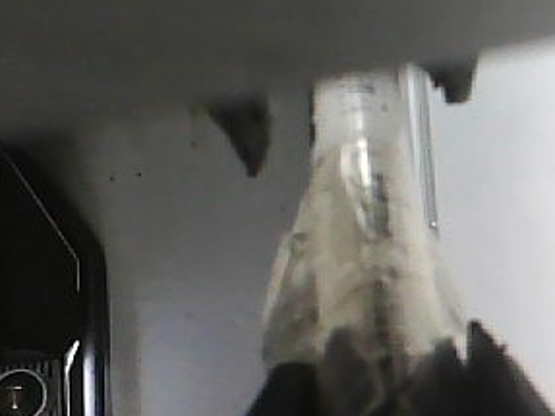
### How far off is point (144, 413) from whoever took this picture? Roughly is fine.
About 106 cm

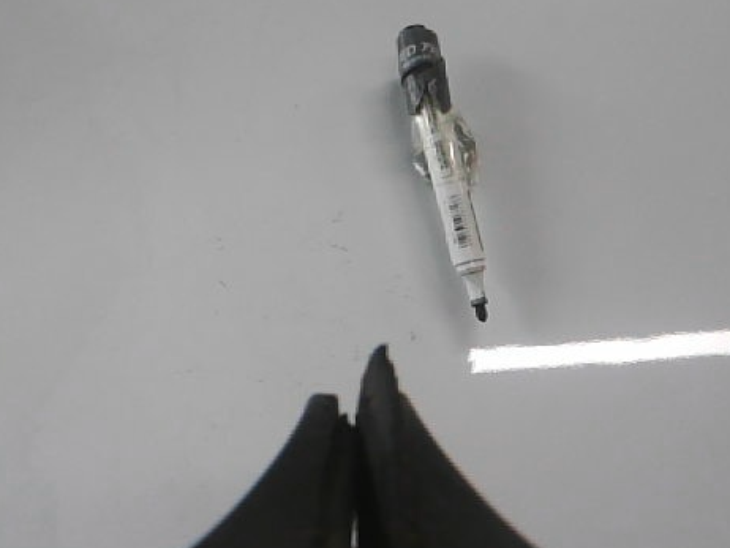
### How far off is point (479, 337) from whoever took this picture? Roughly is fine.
About 35 cm

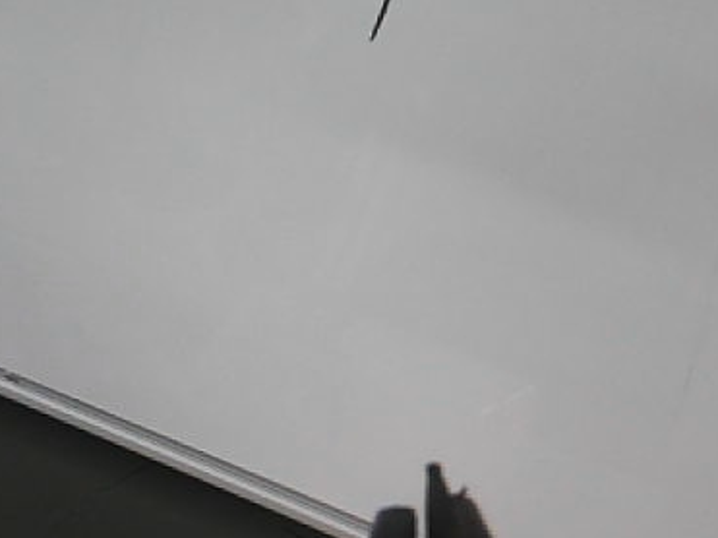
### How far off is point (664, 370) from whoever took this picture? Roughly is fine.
About 42 cm

